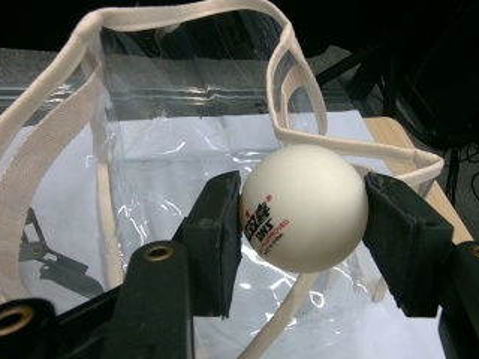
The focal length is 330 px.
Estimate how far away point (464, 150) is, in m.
1.643
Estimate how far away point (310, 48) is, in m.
1.440
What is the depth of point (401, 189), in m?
0.089
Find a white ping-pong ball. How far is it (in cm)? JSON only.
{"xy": [304, 208], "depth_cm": 8.2}
